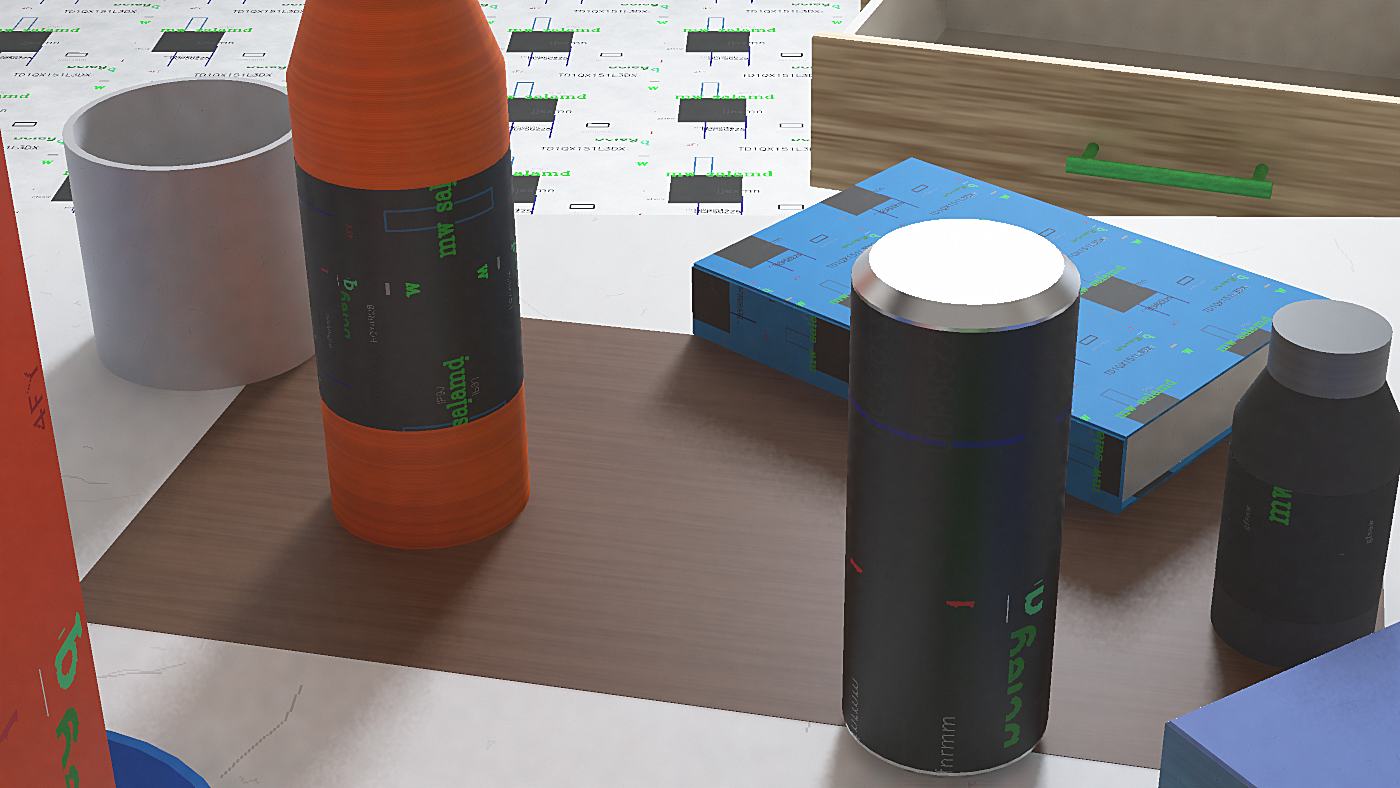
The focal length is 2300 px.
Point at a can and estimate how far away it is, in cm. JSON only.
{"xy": [955, 492], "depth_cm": 53.4}
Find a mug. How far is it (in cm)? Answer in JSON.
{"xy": [191, 232], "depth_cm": 73.2}
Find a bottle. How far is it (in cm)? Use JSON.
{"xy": [1309, 488], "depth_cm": 59.0}
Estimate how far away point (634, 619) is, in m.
0.64
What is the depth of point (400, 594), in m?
0.65
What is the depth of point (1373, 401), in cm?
58.8
